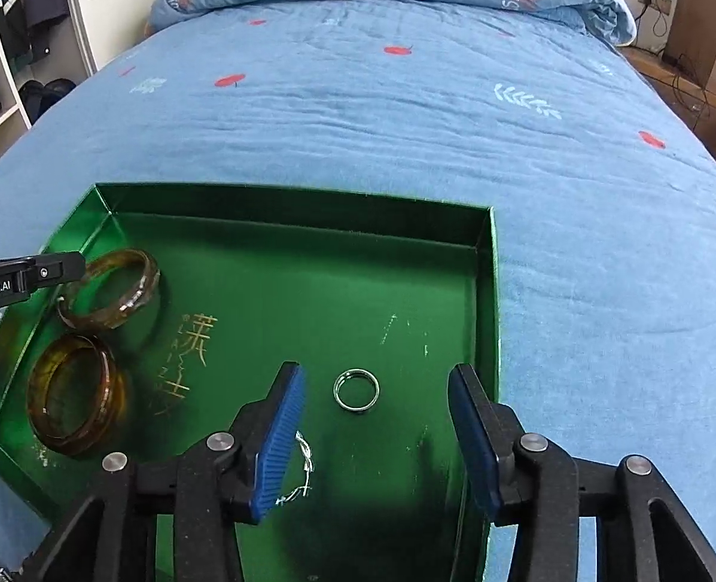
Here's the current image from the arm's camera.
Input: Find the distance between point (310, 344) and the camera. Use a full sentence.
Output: From the lens, point (310, 344) is about 18.4 centimeters away.
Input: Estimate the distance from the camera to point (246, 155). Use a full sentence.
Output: From where the picture was taken, point (246, 155) is about 29.8 centimeters away.
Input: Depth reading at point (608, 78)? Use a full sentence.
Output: Point (608, 78) lies at roughly 48.0 centimeters from the camera.
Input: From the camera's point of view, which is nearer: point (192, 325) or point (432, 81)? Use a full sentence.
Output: Looking at point (192, 325) and point (432, 81), the camera sits closer to point (192, 325).
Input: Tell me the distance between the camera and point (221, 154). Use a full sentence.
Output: As far as I can tell, point (221, 154) is 30.1 centimeters from the camera.
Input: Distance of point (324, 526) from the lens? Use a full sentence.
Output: The distance from the camera to point (324, 526) is 13.1 centimeters.
